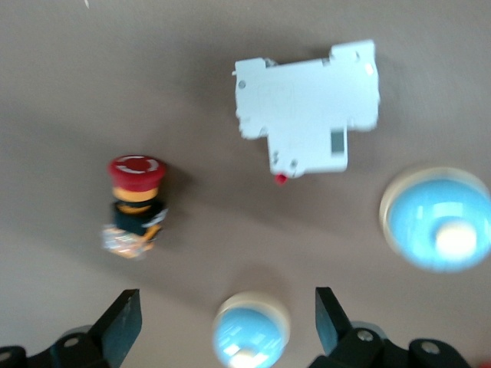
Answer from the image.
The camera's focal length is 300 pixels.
the red emergency button at x=136, y=203 range from camera: 21.8 cm
L/R of the blue domed bell at x=252, y=330 w.r.t. gripper: right
the blue domed bell at x=252, y=330 forward separation from the jaw tips along the tool axis: 6.6 cm
the red emergency button at x=136, y=203 L/R of the gripper: left
wrist-cam vertical offset from the gripper axis to the white breaker at x=307, y=107: up: 10.2 cm
fingers-to-red emergency button at x=136, y=203 vertical offset, gripper frame: up: 4.0 cm
gripper advance needed to reach the white breaker at x=307, y=107: 1.1 cm
